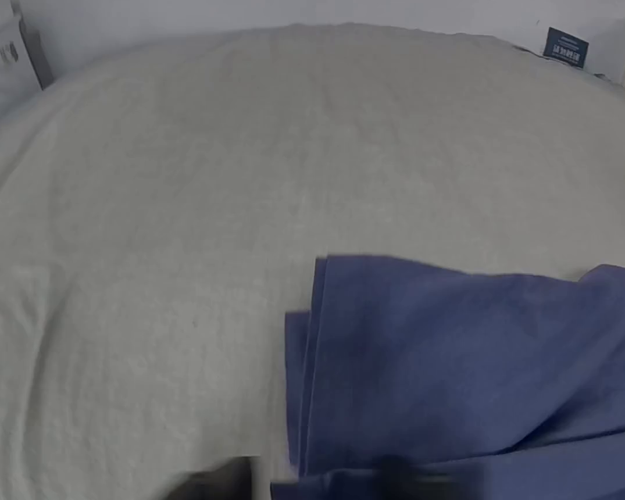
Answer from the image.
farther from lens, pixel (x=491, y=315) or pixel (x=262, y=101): pixel (x=262, y=101)
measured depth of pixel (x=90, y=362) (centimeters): 14.8
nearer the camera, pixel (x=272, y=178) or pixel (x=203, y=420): pixel (x=203, y=420)
